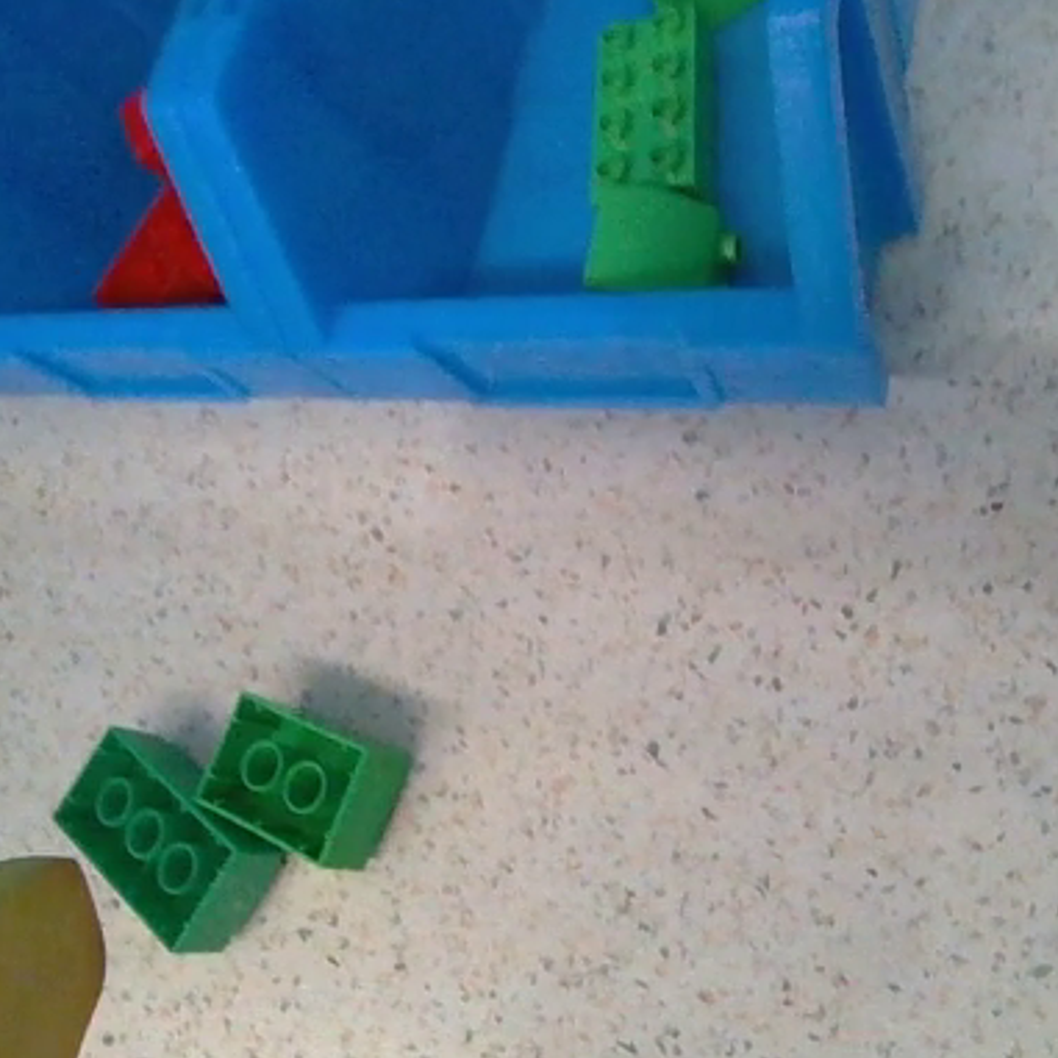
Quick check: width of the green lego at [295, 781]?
about 3.1 centimeters
